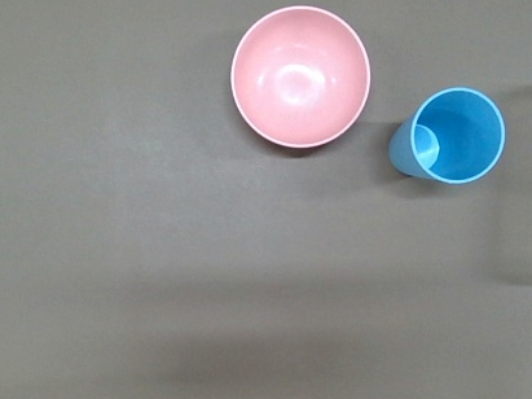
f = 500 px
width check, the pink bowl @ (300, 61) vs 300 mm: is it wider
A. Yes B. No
B. No
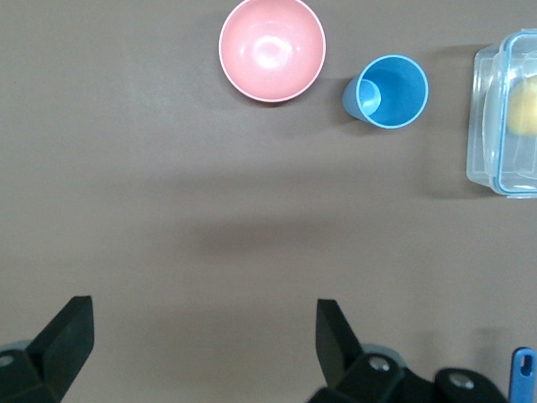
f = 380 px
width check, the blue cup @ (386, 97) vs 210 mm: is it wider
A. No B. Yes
A. No
